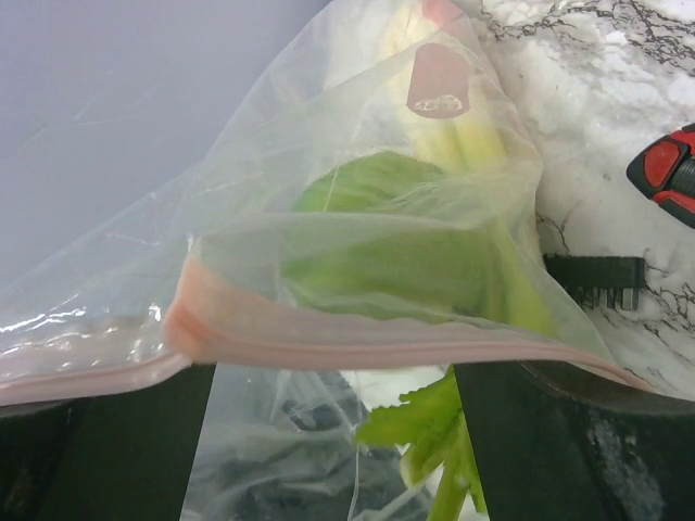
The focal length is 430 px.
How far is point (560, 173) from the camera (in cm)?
22.2
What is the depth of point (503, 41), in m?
0.251
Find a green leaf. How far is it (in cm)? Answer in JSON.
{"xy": [438, 426], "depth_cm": 19.3}
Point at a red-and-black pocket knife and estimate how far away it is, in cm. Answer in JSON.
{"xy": [669, 174], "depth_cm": 16.6}
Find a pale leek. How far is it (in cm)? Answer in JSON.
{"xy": [478, 152], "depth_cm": 22.6}
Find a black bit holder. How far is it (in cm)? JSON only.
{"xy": [592, 280], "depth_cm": 20.1}
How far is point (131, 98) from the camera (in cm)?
40.6
